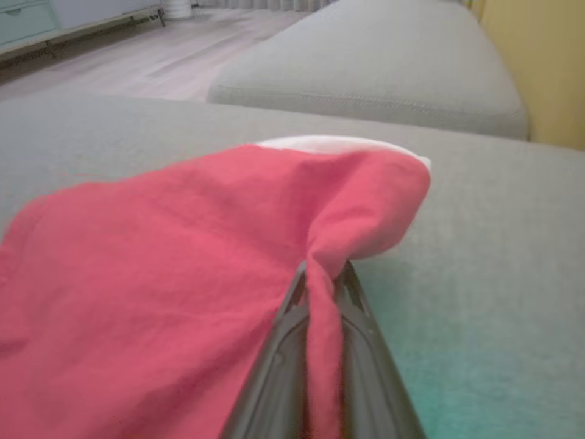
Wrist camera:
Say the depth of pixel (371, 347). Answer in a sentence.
It's roughly 64 mm from the lens.
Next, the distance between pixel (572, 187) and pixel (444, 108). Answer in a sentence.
I'd say 281 mm.
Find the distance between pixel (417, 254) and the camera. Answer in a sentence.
It's about 156 mm away.
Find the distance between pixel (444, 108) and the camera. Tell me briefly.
Close to 441 mm.
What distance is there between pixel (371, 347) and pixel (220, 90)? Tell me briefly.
Approximately 569 mm.
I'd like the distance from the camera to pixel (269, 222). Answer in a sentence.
It's 111 mm away.
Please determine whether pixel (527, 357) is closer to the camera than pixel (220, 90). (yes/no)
yes
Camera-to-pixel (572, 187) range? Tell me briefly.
Approximately 200 mm.
